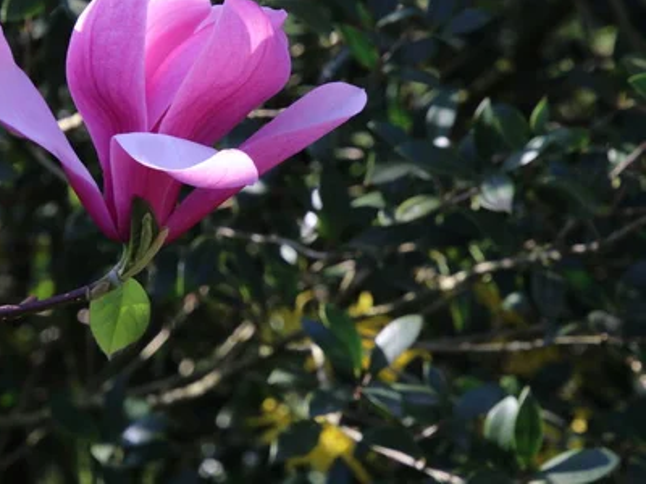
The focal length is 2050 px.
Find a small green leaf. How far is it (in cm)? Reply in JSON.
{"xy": [120, 317], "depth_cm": 74.6}
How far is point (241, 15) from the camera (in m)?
0.695
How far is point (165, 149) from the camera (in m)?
0.669
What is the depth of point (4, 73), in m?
0.728
